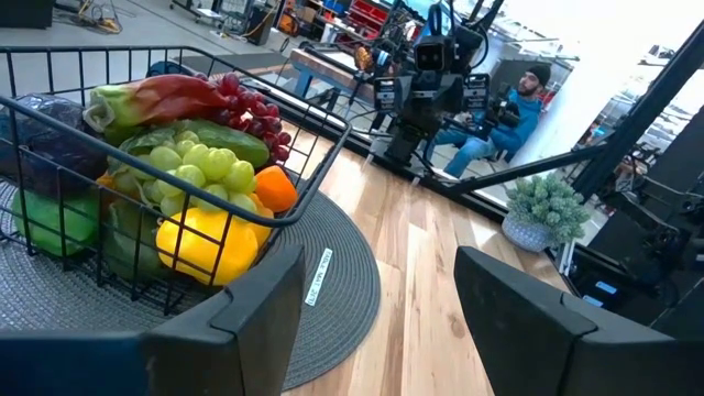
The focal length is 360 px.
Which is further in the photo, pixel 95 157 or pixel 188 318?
pixel 95 157

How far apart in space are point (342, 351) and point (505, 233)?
52.1 centimetres

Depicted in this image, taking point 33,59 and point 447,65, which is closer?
point 447,65

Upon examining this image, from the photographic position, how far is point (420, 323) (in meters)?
0.371

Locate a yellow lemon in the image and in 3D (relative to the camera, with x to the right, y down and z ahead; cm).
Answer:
[206, 244], at (-9.3, 2.7, 22.2)

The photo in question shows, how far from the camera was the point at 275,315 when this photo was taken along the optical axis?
7.7 centimetres

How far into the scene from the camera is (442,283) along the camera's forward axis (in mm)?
458

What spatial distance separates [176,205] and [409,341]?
242 mm

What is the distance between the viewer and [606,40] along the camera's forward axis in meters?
3.440

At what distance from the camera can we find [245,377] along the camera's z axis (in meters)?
0.062

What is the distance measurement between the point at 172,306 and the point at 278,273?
21.9 centimetres

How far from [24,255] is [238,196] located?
0.512 ft

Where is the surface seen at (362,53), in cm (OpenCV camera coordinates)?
(4.3, -81.3, 195.6)

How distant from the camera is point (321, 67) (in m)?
1.799

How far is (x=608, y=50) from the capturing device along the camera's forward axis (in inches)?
135.26

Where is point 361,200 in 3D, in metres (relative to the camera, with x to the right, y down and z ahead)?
(0.011, -0.001, 0.566)

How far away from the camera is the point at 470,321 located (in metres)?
0.096
